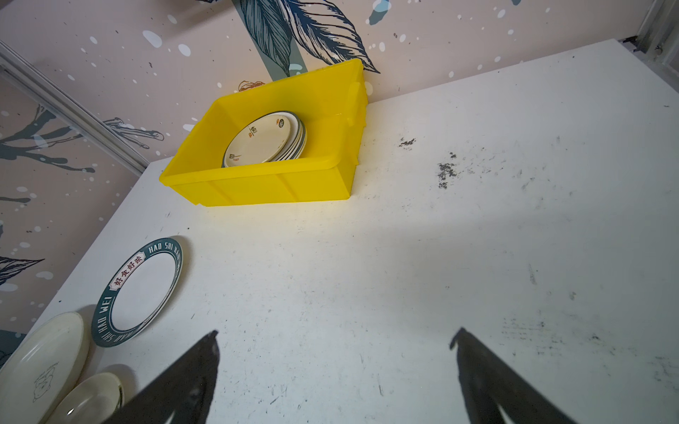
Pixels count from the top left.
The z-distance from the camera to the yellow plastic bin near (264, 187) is 40.0 centimetres.
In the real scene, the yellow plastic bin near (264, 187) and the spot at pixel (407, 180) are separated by 23.3 centimetres, point to point.
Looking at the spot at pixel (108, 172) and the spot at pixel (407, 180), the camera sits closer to the spot at pixel (407, 180).
